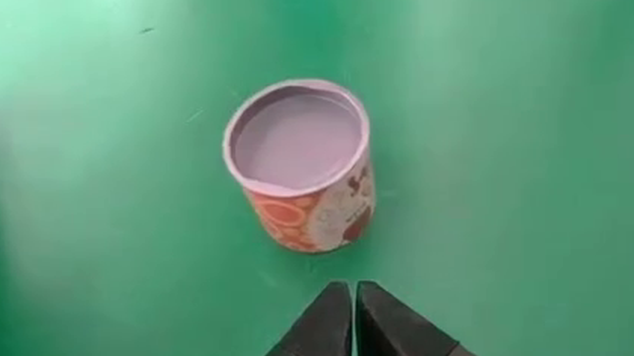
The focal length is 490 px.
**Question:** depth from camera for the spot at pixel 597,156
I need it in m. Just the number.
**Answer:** 0.252

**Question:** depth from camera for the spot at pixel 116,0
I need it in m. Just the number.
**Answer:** 0.394

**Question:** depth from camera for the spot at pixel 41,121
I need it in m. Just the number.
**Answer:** 0.330

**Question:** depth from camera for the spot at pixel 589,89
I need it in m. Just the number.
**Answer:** 0.276

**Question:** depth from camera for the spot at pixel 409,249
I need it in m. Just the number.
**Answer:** 0.238

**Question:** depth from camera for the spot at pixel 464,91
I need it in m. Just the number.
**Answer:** 0.289

